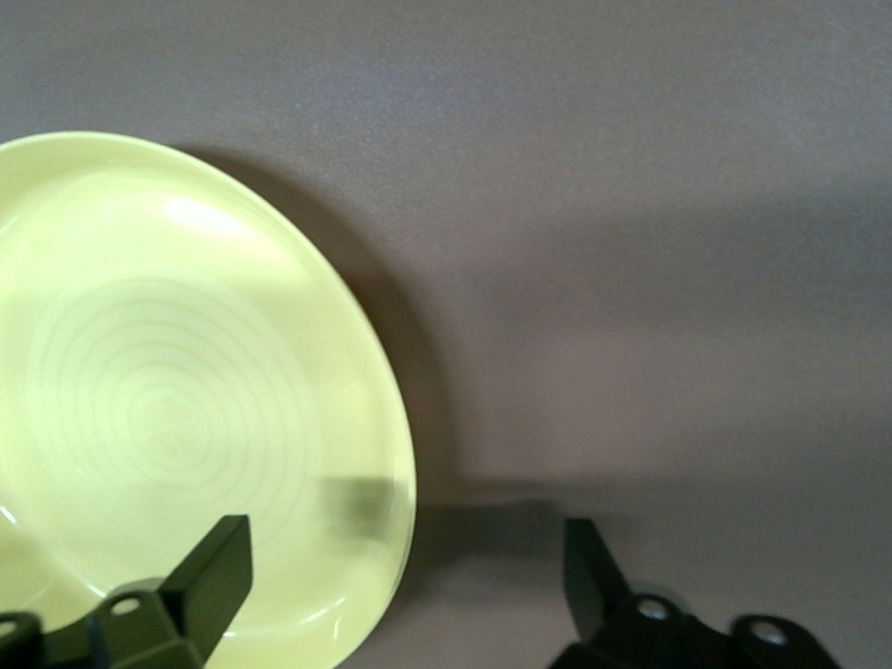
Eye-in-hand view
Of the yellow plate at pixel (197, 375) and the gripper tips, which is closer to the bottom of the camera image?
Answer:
the gripper tips
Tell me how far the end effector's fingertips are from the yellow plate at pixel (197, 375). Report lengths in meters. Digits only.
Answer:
0.084
